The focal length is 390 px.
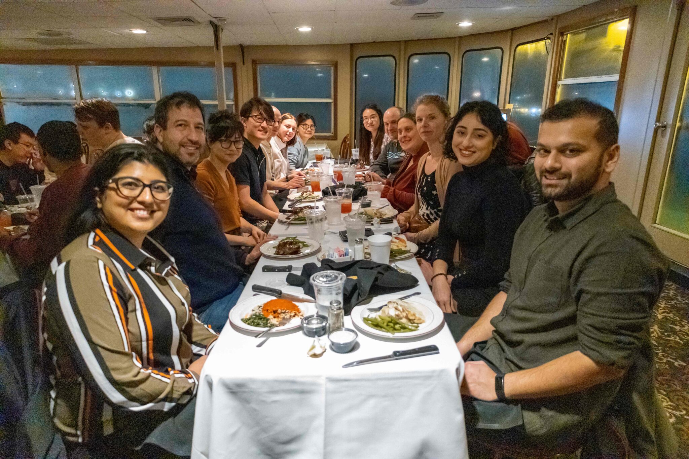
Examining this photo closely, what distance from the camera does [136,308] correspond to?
105cm

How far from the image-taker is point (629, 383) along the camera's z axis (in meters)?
1.04

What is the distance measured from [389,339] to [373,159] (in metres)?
4.23

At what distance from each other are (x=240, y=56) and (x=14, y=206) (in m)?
5.36

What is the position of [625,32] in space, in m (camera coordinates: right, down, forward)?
(2.97, -2.08, 4.07)

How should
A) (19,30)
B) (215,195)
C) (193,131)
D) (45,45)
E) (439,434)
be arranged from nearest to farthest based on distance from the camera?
1. (439,434)
2. (193,131)
3. (215,195)
4. (19,30)
5. (45,45)

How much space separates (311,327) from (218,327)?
2.31 feet

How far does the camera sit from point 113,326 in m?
0.97

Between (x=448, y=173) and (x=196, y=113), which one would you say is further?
(x=448, y=173)

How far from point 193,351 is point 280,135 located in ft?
12.1

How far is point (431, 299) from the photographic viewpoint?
1.34 metres

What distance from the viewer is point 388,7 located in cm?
450

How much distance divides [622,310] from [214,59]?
781 cm

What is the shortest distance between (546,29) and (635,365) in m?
5.69

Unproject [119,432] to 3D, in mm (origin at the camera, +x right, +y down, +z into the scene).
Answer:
(-619, 560, 1062)

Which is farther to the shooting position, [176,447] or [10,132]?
[10,132]

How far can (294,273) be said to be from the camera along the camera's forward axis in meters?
1.57

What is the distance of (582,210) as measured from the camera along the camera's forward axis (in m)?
1.08

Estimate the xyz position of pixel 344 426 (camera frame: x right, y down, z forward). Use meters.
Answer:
(0.00, 0.50, 0.98)

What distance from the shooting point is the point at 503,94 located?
255 inches

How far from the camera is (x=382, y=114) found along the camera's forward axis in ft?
17.3

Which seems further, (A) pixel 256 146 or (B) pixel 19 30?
(B) pixel 19 30

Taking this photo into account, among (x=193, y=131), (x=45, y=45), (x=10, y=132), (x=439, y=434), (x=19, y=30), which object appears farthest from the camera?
(x=45, y=45)
